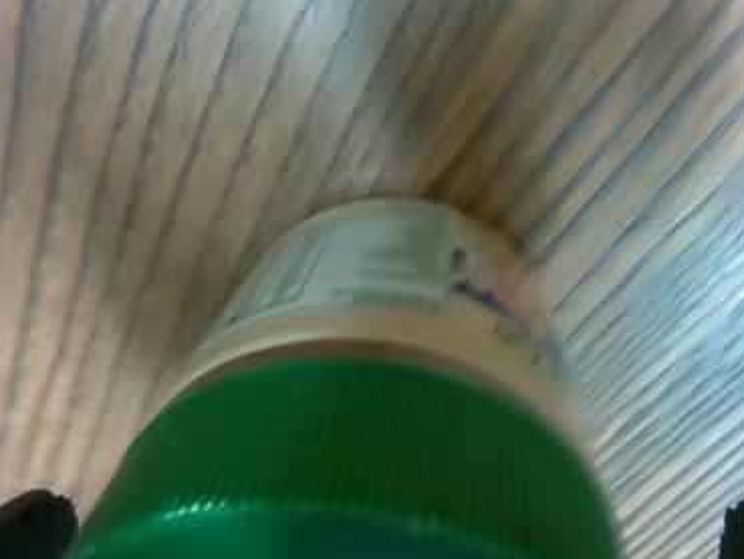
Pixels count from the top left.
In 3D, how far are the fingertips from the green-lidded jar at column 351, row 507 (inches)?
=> About 2 in straight-line.
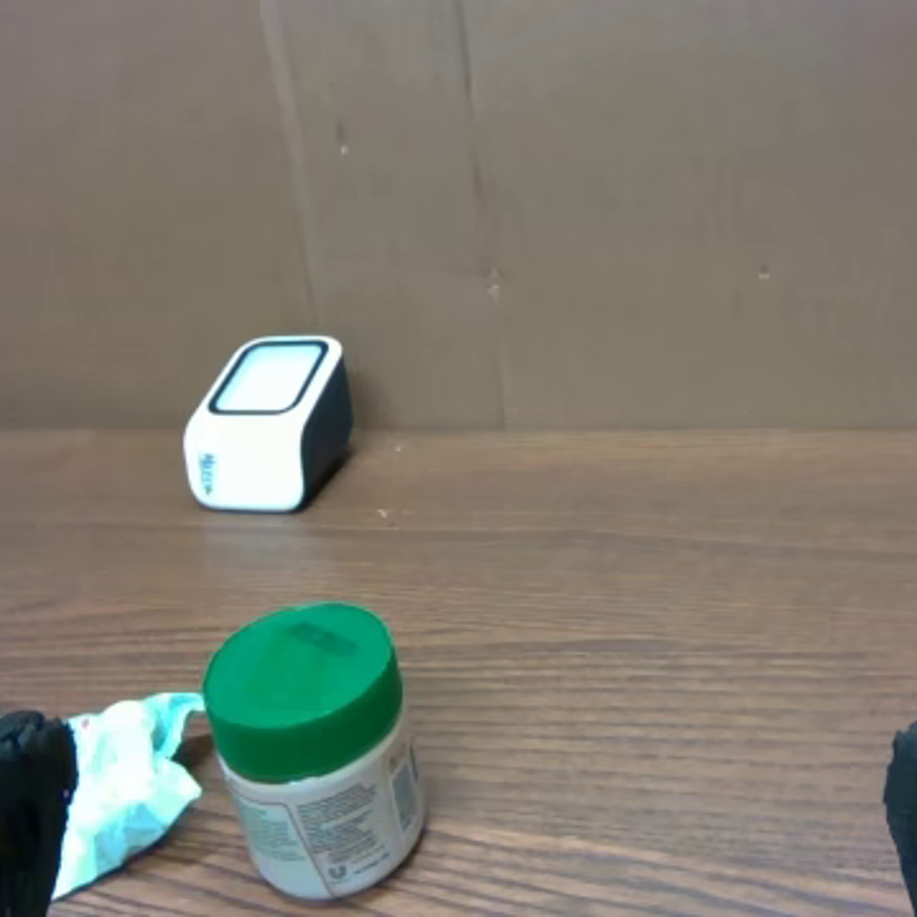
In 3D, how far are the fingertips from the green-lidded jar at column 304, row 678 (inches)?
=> About 8 in straight-line.
